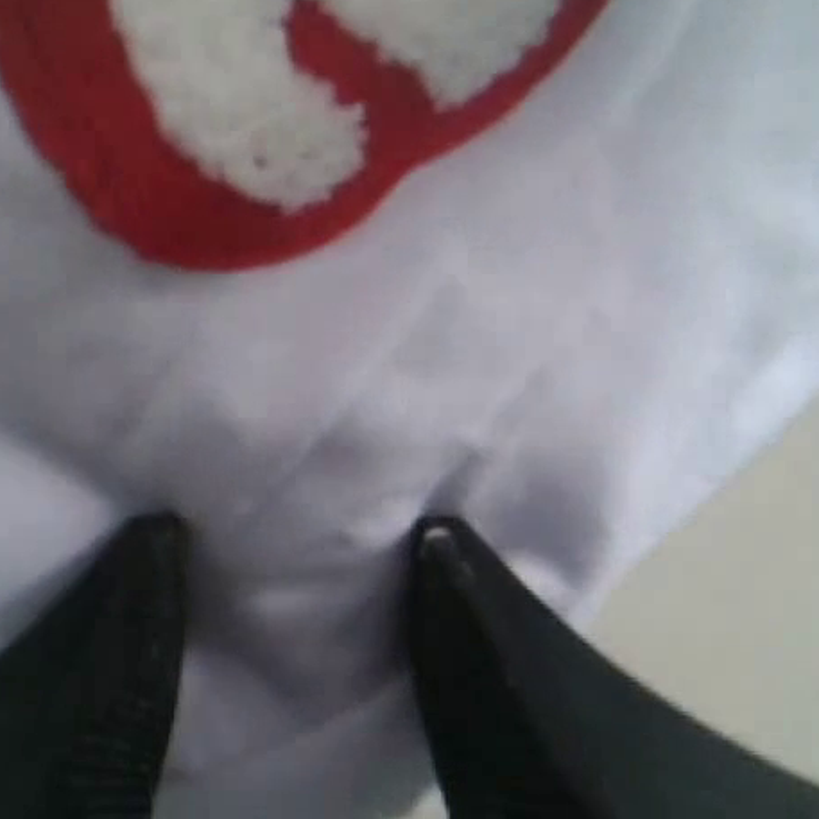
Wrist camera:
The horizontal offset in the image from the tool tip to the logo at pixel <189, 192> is 1.2 centimeters left.
